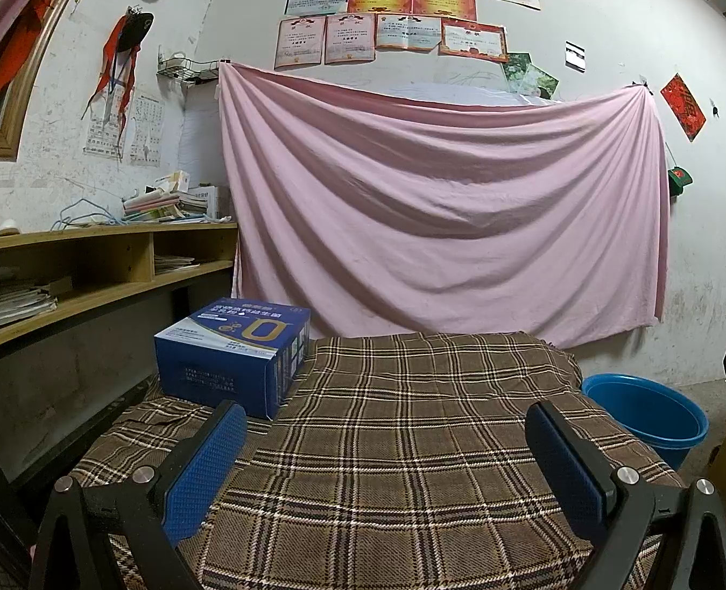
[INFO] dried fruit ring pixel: No dried fruit ring in this image.
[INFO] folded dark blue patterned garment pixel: Folded dark blue patterned garment not found.
[INFO] blue box position in the image: (233, 355)
[INFO] depth to the spot at (654, 226): 98.6 centimetres.
[INFO] range to the spot at (486, 229): 110.4 centimetres.
